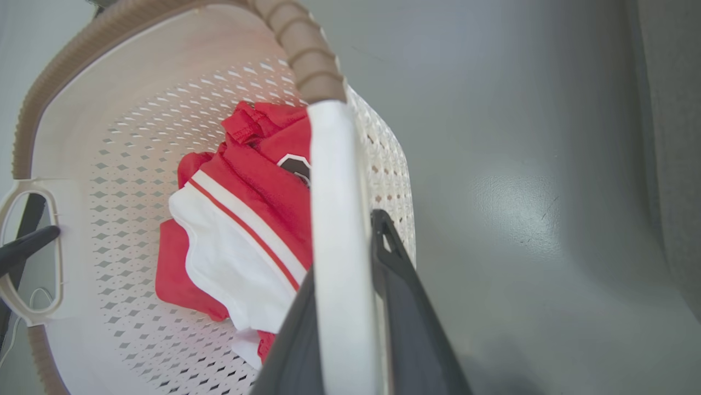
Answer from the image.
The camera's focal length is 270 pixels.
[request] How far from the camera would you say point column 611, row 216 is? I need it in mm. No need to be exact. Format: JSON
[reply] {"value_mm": 277}
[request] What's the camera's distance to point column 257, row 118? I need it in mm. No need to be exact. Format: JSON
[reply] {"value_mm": 176}
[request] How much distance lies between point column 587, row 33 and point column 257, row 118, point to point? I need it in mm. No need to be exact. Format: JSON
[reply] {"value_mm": 381}
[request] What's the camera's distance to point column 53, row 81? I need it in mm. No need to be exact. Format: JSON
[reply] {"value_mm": 142}
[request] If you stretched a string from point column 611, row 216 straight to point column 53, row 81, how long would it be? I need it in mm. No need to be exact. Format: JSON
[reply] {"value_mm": 479}
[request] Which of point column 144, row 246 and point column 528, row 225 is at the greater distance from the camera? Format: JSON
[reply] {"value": "point column 528, row 225"}
